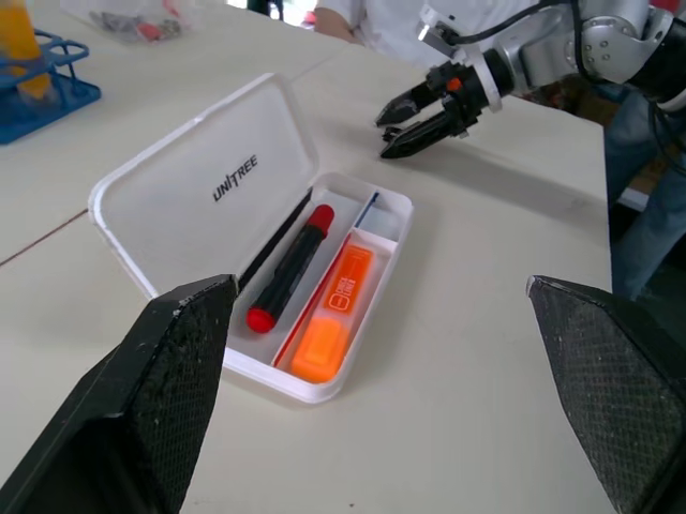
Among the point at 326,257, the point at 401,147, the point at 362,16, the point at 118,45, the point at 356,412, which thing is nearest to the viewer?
the point at 356,412

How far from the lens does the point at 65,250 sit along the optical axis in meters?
0.28

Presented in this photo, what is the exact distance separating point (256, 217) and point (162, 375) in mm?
238

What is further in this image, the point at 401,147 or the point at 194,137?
the point at 401,147

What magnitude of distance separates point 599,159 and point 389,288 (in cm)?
38.9

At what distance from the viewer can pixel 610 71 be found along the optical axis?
359 millimetres

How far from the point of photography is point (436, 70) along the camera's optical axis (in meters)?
0.41

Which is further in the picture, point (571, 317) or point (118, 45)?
point (118, 45)

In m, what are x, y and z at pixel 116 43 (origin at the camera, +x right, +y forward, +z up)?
(-0.286, 0.528, 0.272)

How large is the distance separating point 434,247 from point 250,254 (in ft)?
0.50

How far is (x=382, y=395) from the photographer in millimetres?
250

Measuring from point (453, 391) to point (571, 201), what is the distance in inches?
11.25

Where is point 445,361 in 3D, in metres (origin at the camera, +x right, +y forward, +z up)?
(0.067, 0.275, -0.067)

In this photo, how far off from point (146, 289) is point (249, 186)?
0.352ft

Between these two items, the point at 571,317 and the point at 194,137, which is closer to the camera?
the point at 571,317

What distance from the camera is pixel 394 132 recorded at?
0.45 meters

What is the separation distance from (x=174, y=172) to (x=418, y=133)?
0.848 feet

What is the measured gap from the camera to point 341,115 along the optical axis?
48.5 cm

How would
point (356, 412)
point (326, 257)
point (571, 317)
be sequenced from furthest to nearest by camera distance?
point (326, 257) → point (356, 412) → point (571, 317)

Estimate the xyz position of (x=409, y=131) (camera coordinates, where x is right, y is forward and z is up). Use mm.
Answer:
(67, 422, 127)

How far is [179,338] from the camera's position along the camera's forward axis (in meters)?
0.07

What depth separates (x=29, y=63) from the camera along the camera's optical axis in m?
0.37

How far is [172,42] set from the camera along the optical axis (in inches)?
22.14
